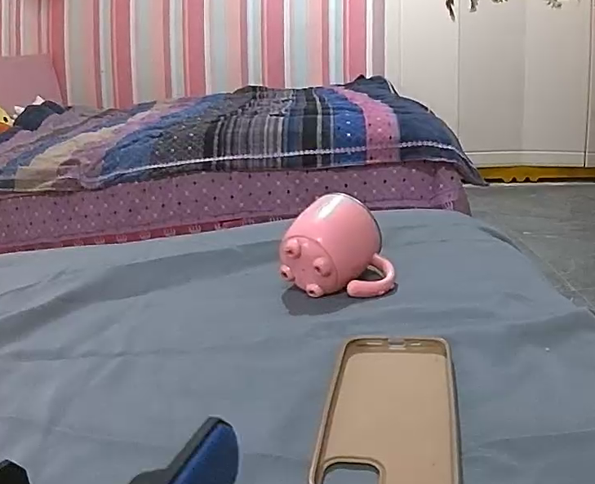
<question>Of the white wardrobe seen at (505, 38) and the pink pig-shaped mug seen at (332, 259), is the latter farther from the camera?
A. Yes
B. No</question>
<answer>B.</answer>
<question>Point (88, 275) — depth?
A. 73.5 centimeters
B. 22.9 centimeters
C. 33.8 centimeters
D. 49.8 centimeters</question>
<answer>D.</answer>
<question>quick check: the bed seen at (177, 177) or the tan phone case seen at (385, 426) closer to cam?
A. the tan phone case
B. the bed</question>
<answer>A.</answer>
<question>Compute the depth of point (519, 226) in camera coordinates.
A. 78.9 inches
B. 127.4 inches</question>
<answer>A.</answer>
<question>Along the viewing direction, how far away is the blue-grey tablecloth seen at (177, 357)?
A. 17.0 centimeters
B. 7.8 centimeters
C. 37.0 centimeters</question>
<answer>C.</answer>
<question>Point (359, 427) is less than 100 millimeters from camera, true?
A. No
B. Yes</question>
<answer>A.</answer>
